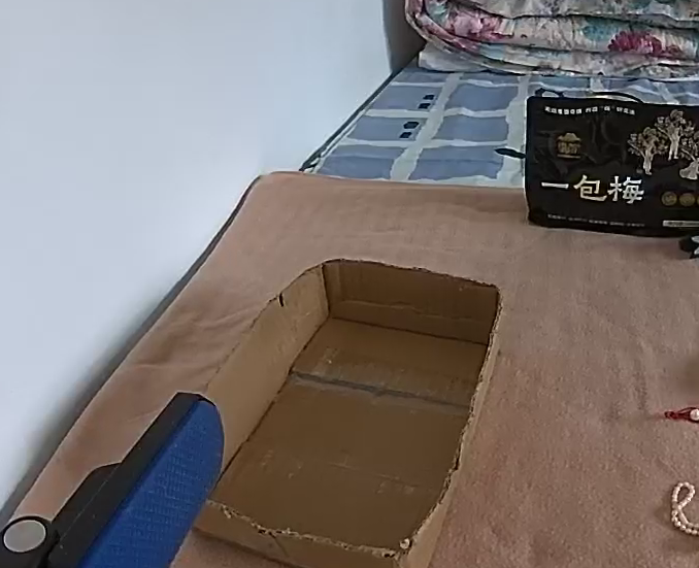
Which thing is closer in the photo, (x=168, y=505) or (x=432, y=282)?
(x=168, y=505)

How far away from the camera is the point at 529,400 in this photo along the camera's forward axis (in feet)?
1.546

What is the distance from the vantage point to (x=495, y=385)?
491 millimetres

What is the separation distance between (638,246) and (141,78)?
539 mm

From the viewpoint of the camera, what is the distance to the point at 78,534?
0.082 metres

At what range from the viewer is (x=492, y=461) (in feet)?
1.399

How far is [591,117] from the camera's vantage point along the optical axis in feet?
2.010

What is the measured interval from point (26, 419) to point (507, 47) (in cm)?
113.2

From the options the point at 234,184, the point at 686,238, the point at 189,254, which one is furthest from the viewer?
the point at 234,184

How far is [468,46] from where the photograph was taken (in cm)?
124.1

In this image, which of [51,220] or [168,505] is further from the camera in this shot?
[51,220]

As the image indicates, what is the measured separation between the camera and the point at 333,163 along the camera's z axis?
93.9 centimetres

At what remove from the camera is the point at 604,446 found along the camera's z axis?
418 millimetres

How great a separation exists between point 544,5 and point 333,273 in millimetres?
923

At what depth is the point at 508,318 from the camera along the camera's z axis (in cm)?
56.1

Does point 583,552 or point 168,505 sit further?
point 583,552

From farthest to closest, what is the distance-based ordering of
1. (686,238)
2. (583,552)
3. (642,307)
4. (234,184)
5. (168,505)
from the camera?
(234,184)
(686,238)
(642,307)
(583,552)
(168,505)

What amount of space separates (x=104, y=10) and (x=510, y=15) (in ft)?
3.082

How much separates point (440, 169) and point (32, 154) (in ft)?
1.850

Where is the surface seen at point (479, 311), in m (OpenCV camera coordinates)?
(0.105, 0.023, 0.508)

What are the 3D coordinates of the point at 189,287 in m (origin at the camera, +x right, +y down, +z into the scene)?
(-0.168, 0.005, 0.651)

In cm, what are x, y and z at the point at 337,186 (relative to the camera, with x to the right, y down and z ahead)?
(-1.6, -12.3, 80.4)

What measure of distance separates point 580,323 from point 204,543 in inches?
14.38
